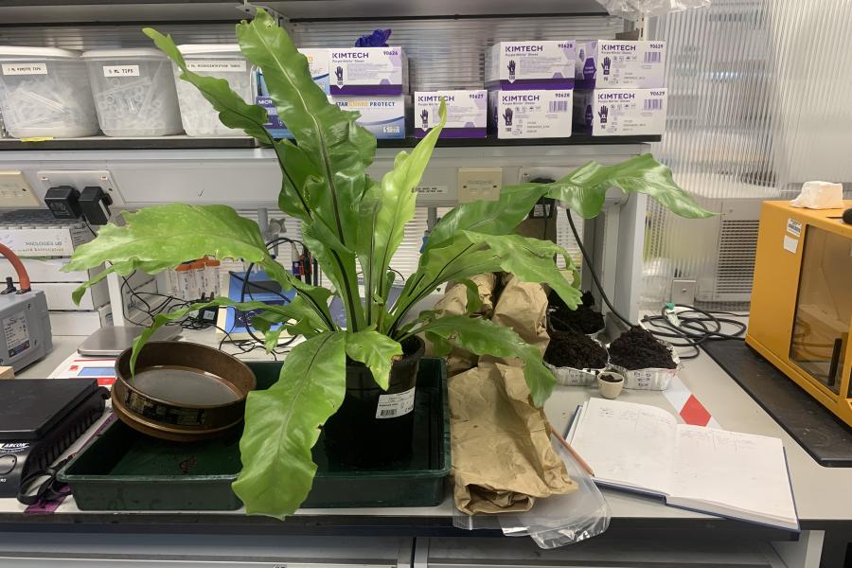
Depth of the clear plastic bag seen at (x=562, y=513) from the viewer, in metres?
About 0.890 m.
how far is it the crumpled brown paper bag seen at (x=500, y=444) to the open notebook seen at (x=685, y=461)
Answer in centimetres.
It's about 25.0 cm.
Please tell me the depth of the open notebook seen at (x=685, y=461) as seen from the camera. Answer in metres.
0.975 m.
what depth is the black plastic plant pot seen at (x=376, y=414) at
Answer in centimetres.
It's about 92.0 cm away.
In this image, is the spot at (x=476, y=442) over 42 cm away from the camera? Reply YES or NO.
YES
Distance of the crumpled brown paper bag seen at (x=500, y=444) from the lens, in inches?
Its depth is about 37.6 in.
